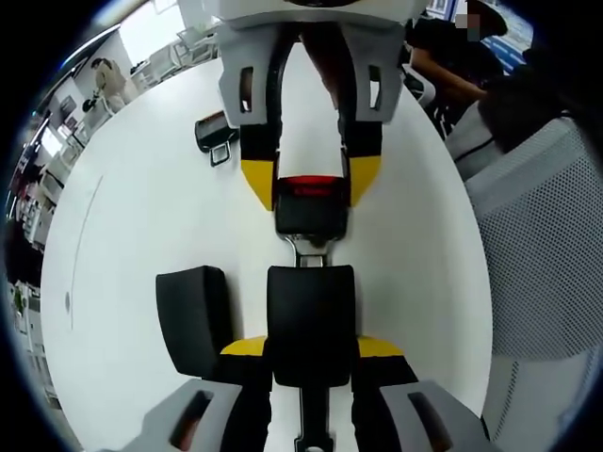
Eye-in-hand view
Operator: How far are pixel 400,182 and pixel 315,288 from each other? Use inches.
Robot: The distance of pixel 400,182 from pixel 315,288 is about 5.1 inches.
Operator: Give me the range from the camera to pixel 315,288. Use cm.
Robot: Measured from the camera, pixel 315,288 is 10.8 centimeters away.
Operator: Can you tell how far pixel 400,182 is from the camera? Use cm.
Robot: The depth of pixel 400,182 is 16.7 centimeters.
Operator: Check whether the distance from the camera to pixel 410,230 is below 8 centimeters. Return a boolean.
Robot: False
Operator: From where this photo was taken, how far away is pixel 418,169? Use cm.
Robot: The camera sees pixel 418,169 at a depth of 17.2 centimeters.
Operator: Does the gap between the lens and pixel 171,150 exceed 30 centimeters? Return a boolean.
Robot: False
